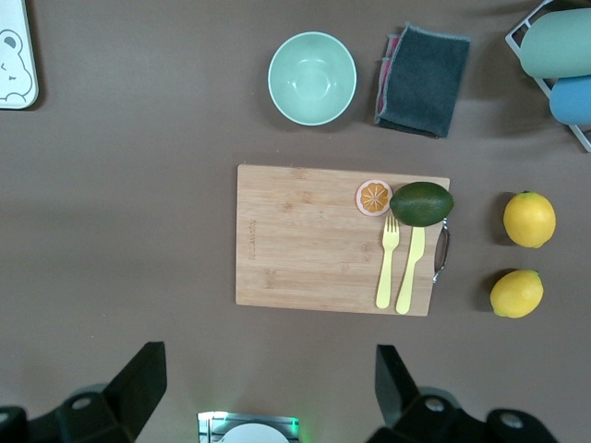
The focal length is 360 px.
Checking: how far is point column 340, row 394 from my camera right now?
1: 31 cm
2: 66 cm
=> 2
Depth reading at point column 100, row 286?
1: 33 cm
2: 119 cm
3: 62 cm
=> 3
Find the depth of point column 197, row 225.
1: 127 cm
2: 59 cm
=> 2
